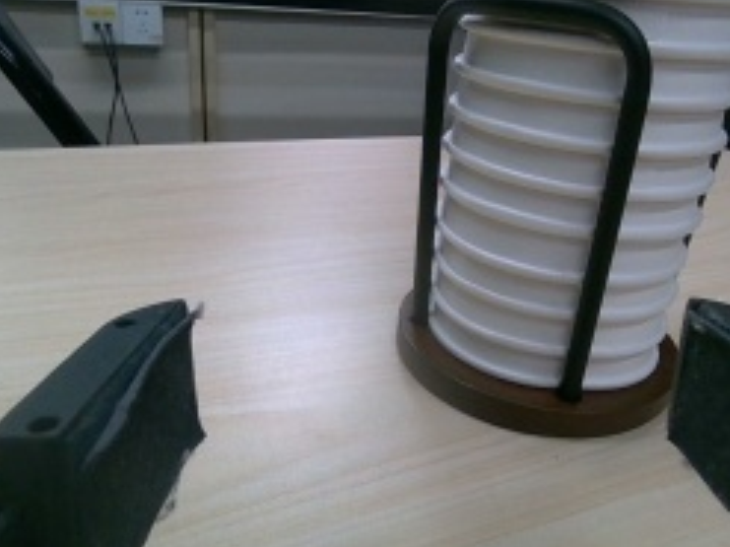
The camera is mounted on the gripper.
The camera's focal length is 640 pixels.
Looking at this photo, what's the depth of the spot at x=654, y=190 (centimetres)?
18.2 cm.
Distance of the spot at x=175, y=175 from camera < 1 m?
Yes.
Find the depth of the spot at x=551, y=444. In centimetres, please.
20.4 cm.
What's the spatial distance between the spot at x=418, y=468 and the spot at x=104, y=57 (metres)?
1.480 m.
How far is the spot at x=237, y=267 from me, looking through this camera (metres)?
0.305 m.
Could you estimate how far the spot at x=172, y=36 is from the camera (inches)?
58.6 in.
